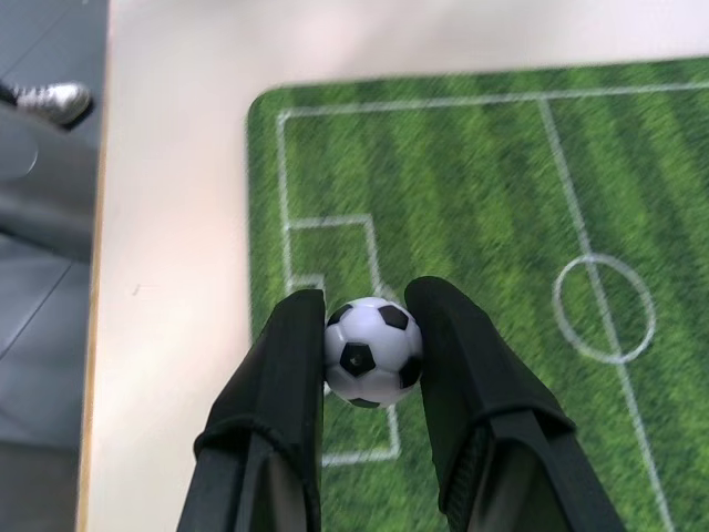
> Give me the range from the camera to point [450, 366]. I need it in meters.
0.070 m, roughly.
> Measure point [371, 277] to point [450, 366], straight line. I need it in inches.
Straight line: 3.3 in.
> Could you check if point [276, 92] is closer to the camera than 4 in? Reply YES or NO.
NO
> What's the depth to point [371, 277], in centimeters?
Looks like 15.3 cm.
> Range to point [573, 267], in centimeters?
It's about 15.3 cm away.
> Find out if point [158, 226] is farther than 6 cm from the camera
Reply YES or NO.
YES
